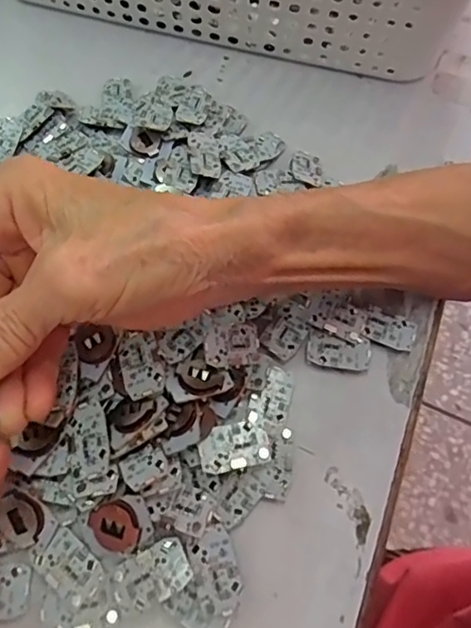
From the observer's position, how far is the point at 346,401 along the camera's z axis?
274 millimetres

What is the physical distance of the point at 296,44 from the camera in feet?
1.155

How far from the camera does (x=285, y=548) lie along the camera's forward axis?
24.9 cm

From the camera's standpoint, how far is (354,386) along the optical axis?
0.910ft

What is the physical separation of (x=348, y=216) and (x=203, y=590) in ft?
0.507

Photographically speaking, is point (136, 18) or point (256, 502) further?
point (136, 18)

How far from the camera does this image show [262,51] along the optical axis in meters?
0.365

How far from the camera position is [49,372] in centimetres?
21.2

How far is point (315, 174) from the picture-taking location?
0.322 meters

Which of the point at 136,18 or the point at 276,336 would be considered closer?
the point at 276,336

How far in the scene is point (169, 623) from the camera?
0.233 meters

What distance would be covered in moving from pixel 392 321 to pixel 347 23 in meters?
0.181

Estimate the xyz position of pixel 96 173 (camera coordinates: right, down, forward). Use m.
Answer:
(-0.077, -0.078, 0.298)

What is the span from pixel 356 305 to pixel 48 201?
166 millimetres

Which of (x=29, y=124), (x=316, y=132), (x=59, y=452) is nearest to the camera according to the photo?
(x=59, y=452)

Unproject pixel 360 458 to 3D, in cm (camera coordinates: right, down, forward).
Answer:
(5.3, 6.1, 26.6)

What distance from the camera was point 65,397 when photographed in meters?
0.236

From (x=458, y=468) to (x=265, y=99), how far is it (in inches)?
35.64

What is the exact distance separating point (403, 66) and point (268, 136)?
10.7 cm

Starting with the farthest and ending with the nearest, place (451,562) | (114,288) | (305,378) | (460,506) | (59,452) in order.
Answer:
(460,506) → (451,562) → (305,378) → (59,452) → (114,288)

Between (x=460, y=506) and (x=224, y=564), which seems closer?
(x=224, y=564)

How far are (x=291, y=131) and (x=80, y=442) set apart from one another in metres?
0.220

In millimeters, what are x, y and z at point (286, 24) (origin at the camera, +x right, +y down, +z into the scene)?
(33, -183, 337)
